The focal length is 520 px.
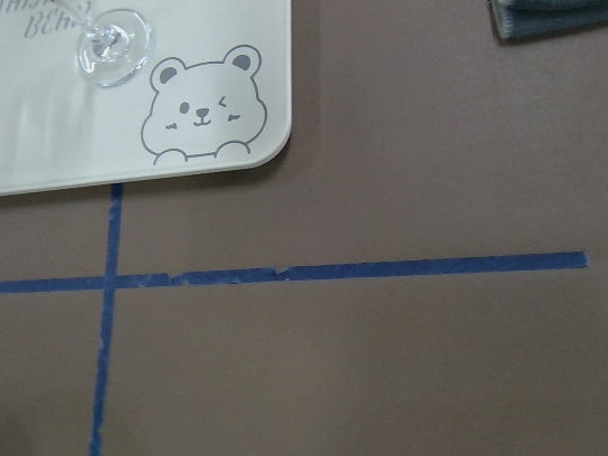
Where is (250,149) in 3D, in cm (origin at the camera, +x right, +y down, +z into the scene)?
(-3.9, -5.8, 38.0)

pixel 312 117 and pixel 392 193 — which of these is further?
pixel 312 117

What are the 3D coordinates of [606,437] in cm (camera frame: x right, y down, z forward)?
(16.8, 11.7, 28.1)

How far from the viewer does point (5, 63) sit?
1.531 ft

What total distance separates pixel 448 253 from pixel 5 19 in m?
0.446

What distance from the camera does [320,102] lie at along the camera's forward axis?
37.6 cm

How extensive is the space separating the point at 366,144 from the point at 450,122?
0.059 metres

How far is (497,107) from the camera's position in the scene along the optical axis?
340 millimetres

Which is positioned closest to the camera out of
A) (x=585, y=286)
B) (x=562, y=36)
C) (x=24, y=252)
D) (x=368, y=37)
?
(x=585, y=286)

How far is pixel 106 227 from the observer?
1.314 ft

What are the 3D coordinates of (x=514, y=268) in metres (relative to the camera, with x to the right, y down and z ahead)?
(0.130, 0.025, 0.314)

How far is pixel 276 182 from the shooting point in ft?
1.216

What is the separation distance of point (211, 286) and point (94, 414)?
4.84 inches

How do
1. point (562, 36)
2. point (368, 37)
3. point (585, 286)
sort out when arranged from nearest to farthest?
1. point (585, 286)
2. point (562, 36)
3. point (368, 37)

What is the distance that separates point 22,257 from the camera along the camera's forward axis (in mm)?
415

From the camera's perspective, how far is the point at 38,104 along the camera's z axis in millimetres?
445

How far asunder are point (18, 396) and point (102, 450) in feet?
0.273

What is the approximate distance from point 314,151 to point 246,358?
0.495 feet

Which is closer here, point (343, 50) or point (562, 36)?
point (562, 36)

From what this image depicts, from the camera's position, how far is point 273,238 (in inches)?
14.23

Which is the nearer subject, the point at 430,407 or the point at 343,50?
the point at 430,407

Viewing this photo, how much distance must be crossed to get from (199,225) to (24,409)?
0.188 metres

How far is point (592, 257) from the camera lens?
0.998 ft
